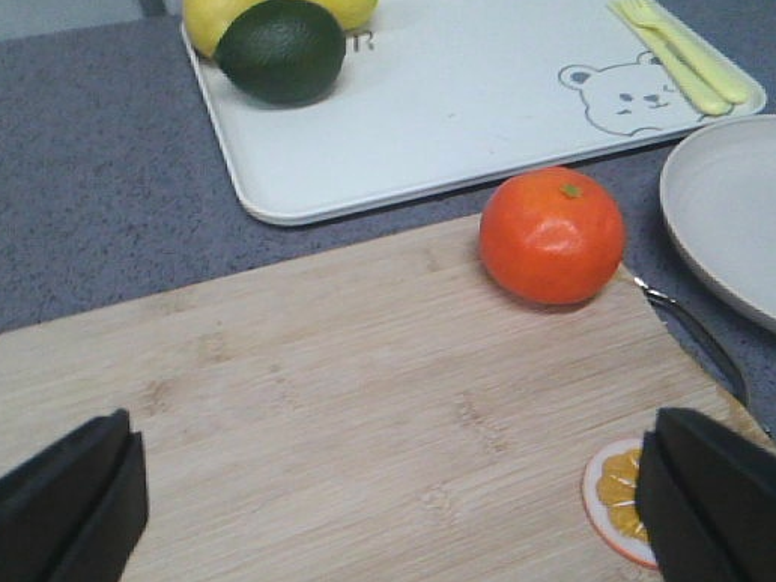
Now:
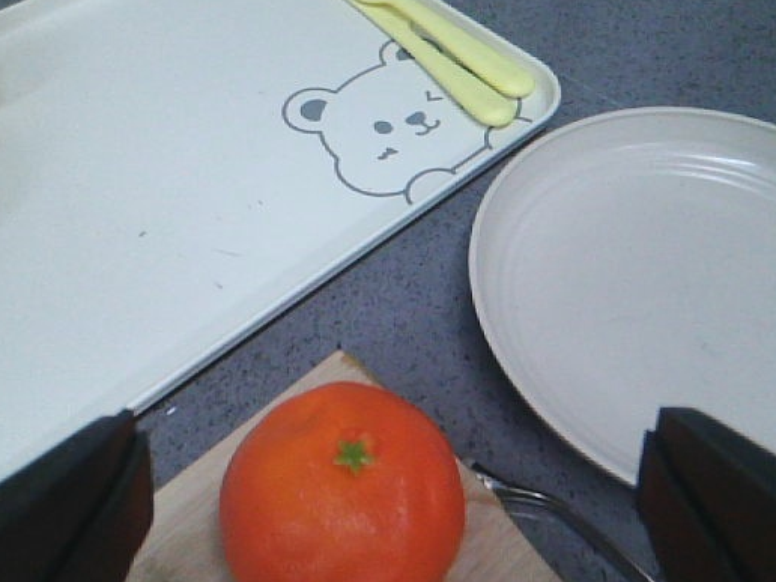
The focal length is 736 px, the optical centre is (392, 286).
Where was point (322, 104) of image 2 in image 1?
[587, 75]
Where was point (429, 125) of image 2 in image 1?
[659, 104]
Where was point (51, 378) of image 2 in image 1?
[385, 164]
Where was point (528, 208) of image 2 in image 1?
[716, 158]
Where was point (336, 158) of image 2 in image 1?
[587, 106]
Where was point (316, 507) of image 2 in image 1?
[544, 206]
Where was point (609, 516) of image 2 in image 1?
[713, 324]
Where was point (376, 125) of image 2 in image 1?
[621, 95]
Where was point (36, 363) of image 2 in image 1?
[378, 156]
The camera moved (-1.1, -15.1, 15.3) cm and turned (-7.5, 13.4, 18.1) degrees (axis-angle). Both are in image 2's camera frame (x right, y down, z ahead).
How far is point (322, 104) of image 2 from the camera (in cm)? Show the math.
In image 1: (587, 75)
Lens distortion: small
Corrected for the turn = (587, 75) rotated by (7.5, -13.4, -18.1) degrees = (327, -52)
Parallax in y = -52 - 104 = -156 px
Pixels from centre = -52 - 286 = -338 px
Depth = (focal length * move down - pixels from centre * move ahead) / parallax = (736 * (-15.1) - (-338) * 15.3) / (-156) = (-11113.6 - (-5171.4)) / (-156) = -5942.2 / (-156) = 38.1 cm
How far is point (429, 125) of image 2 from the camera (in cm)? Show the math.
In image 1: (659, 104)
Lens distortion: small
Corrected for the turn = (659, 104) rotated by (7.5, -13.4, -18.1) degrees = (403, -39)
Parallax in y = -39 - 125 = -164 px
Pixels from centre = -39 - 286 = -325 px
Depth = (focal length * move down - pixels from centre * move ahead) / parallax = (736 * (-15.1) - (-325) * 15.3) / (-164) = (-11113.6 - (-4972.5)) / (-164) = -6141.1 / (-164) = 37.4 cm
